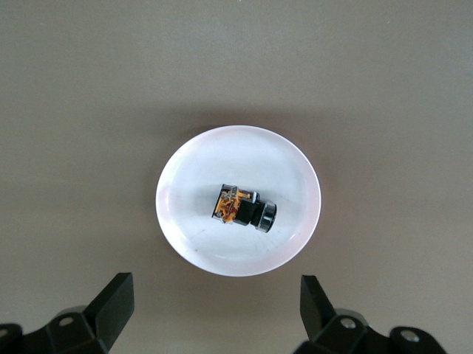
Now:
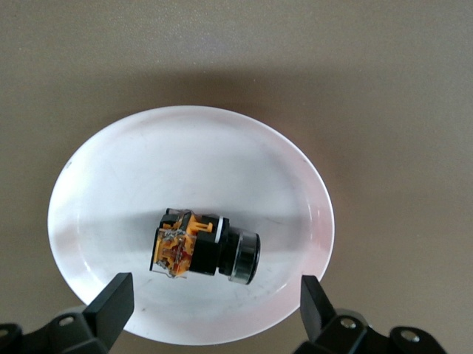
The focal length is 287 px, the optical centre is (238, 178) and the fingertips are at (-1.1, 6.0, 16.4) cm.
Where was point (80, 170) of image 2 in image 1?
[178, 157]
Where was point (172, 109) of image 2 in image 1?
[236, 126]
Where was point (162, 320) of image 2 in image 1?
[208, 257]
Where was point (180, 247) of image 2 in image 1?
[231, 204]
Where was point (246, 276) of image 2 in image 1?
[266, 227]
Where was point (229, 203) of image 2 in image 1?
[260, 184]
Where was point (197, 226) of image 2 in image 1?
[241, 194]
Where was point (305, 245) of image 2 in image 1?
[303, 216]
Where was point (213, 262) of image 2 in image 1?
[249, 216]
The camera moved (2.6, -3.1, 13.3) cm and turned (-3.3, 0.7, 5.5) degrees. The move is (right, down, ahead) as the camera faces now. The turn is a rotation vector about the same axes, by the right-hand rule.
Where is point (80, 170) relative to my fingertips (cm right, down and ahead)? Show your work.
Same point in image 1: (178, 157)
Lens distortion: small
With the camera's turn undone = (178, 157) rotated by (3.3, -0.7, -5.5) degrees = (171, 146)
Parallax in x = 171 - 80 = 91 px
Pixels from centre = 171 - 238 = -67 px
Depth = (focal length × move right - pixels from centre × move ahead) / parallax = (287 × 2.6 - (-67) × 13.3) / 91 = (746.2 - (-891.1)) / 91 = 1637.3 / 91 = 18.0 cm
Right of the camera = (x - centre x) × depth / focal length = (80 - 238) × 18.0 / 287 = -9.9 cm
Down from the camera = (y - centre y) × depth / focal length = (170 - 178) × 18.0 / 287 = -0.5 cm
Offset = (right, down, depth) - fingertips = (-9.9, -0.5, 18.0) - (-1.1, 6.0, 16.4) = (-8.8, -6.5, 1.6) cm
Would closing now pinch that exact spot? no
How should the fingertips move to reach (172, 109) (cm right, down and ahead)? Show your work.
Same point in image 1: (236, 126)
Lens distortion: small
With the camera's turn undone = (236, 126) rotated by (3.3, -0.7, -5.5) degrees = (227, 109)
Parallax in x = 227 - 172 = 55 px
Pixels from centre = 227 - 238 = -11 px
Depth = (focal length × move right - pixels from centre × move ahead) / parallax = (287 × 2.6 - (-11) × 13.3) / 55 = (746.2 - (-146.3)) / 55 = 892.5 / 55 = 16.2 cm
Right of the camera = (x - centre x) × depth / focal length = (172 - 238) × 16.2 / 287 = -3.7 cm
Down from the camera = (y - centre y) × depth / focal length = (109 - 178) × 16.2 / 287 = -3.9 cm
Offset = (right, down, depth) - fingertips = (-3.7, -3.9, 16.2) - (-1.1, 6.0, 16.4) = (-2.6, -9.9, -0.2) cm
Would closing now pinch that exact spot? no
